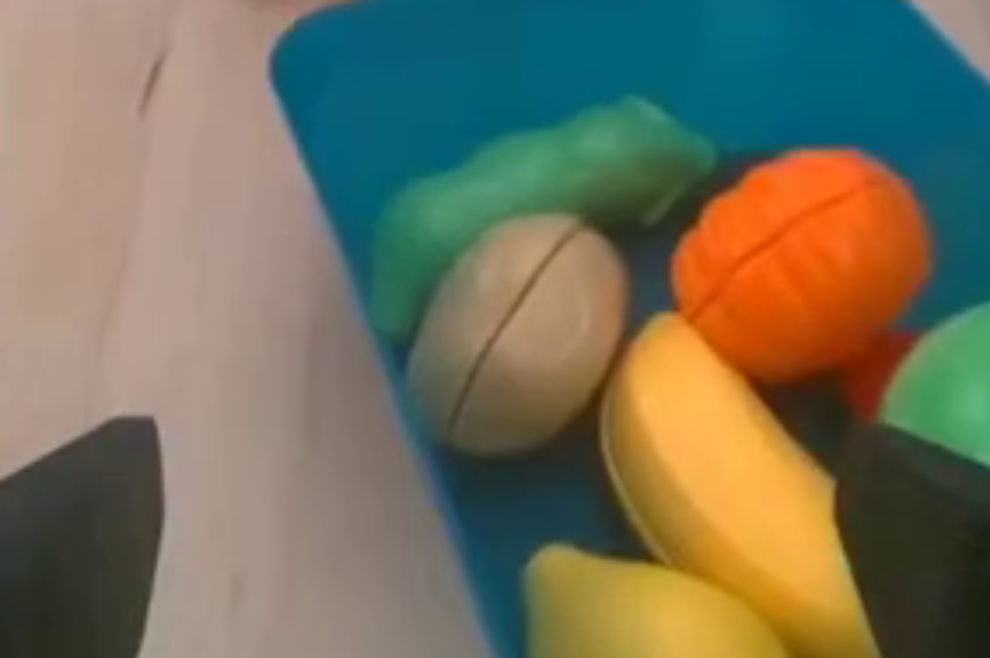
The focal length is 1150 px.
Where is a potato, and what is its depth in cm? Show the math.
Pixel: (522, 327)
Opposite edges: (462, 450), (576, 222)
Span in the image = √((576 - 462)² + (450 - 222)²) = 255 px
Physical span ≈ 5.3 cm
Depth = focal length × physical span / span in the image = 1150 × 5.3 / 255 = 23.9 cm
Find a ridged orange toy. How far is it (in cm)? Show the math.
Pixel: (802, 253)
Opposite edges: (715, 348), (891, 172)
Span in the image = √((891 - 715)² + (348 - 172)²) = 249 px
Physical span ≈ 5.0 cm
Depth = focal length × physical span / span in the image = 1150 × 5.0 / 249 = 23.1 cm
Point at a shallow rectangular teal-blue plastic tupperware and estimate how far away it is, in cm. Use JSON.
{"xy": [715, 8], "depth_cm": 27.0}
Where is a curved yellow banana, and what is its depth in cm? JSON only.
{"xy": [725, 491], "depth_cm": 20.8}
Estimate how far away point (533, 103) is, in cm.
27.2
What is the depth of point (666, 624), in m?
0.185
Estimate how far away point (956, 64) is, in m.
0.220
